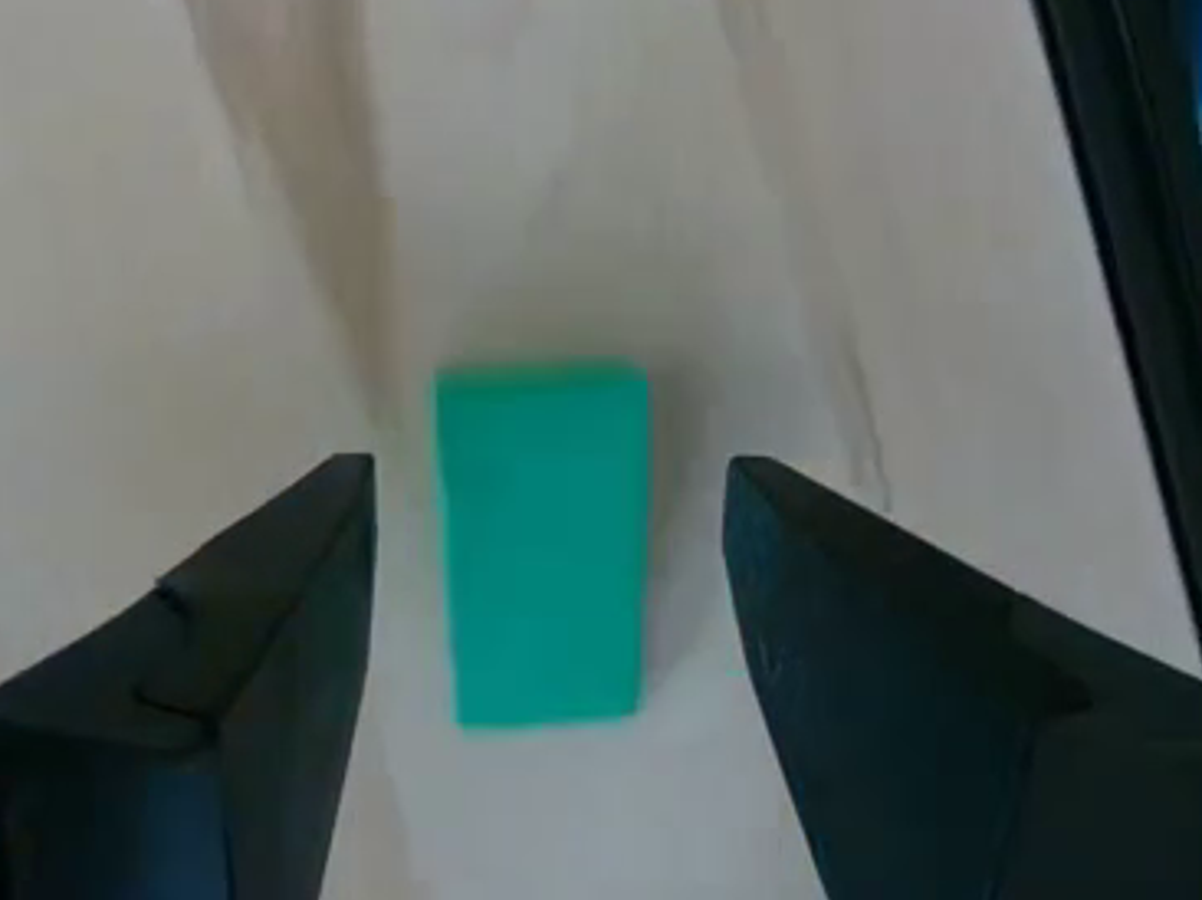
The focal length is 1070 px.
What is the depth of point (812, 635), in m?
0.087
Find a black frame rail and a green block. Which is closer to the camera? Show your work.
Black frame rail: pixel (1105, 152), depth: about 17.9 cm
Green block: pixel (543, 612), depth: about 15.9 cm
Compare the depths: 15.9 < 17.9
Answer: green block
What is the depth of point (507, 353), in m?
0.179
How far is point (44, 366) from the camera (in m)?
0.175
